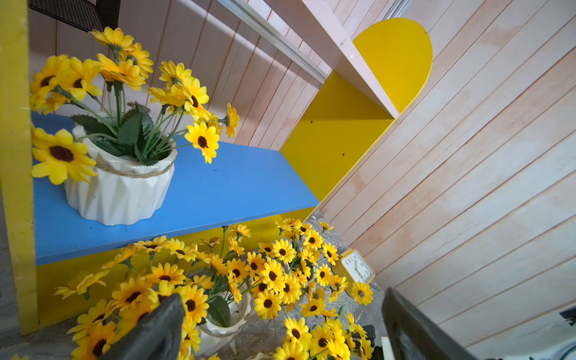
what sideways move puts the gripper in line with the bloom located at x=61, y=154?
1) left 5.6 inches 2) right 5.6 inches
1
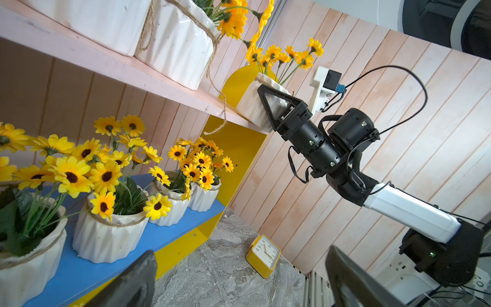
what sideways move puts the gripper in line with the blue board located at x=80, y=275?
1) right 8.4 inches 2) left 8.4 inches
2
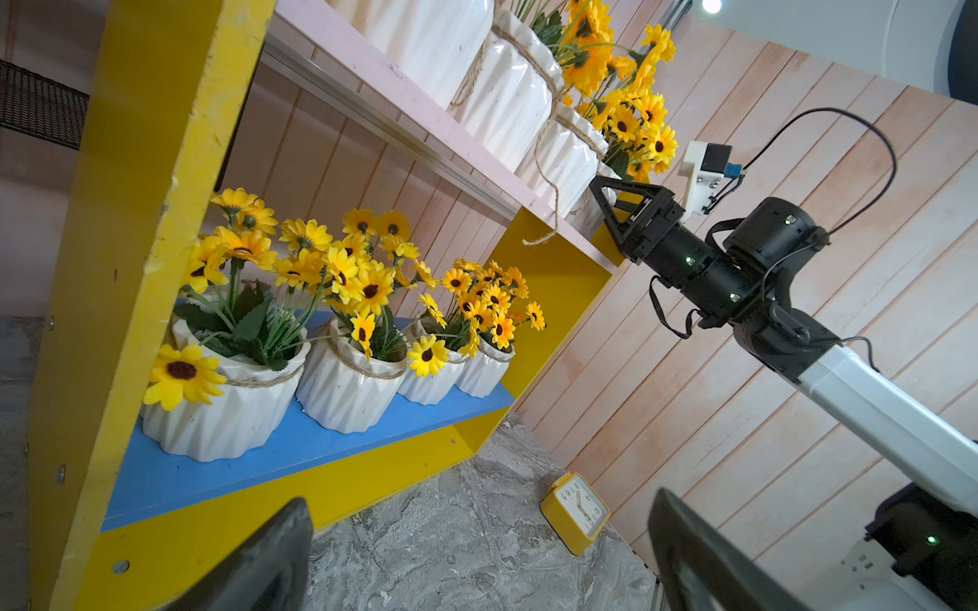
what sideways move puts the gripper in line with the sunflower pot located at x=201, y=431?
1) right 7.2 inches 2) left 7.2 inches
2
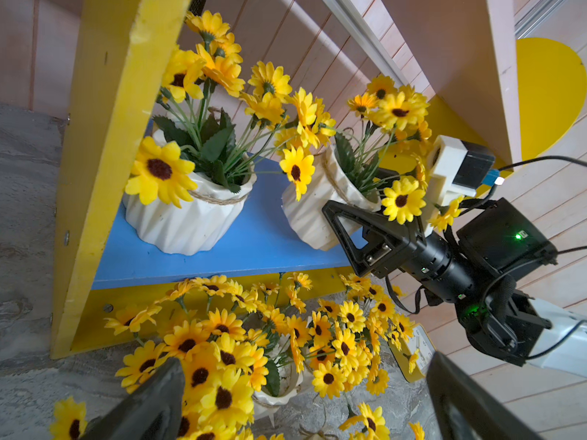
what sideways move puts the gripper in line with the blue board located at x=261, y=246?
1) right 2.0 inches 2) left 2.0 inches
2
